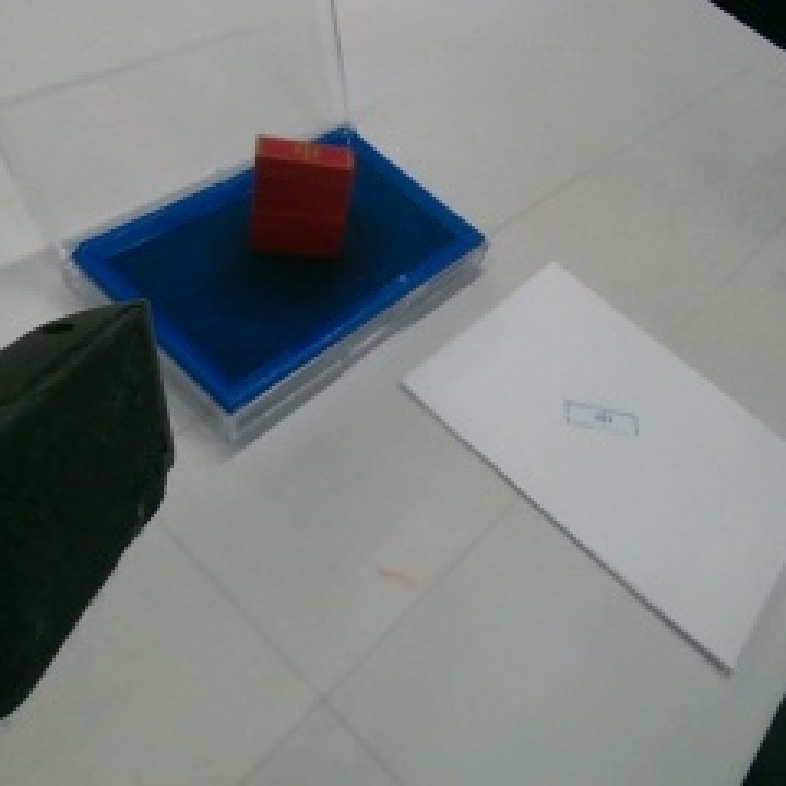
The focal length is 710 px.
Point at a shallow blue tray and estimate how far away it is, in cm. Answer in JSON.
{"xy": [201, 309], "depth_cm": 24.0}
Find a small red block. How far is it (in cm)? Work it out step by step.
Position in the image: (302, 194)
Opposite edges: (254, 193), (348, 204)
Apparent span = √((348 - 254)² + (204 - 193)²) = 95 px
Real span ≈ 3.2 cm
Distance from the camera = focal length · real span / apparent span = 710 · 3.2 / 95 = 23.9 cm
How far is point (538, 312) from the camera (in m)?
0.303
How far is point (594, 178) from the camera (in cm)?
37.2
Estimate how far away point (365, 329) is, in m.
0.259
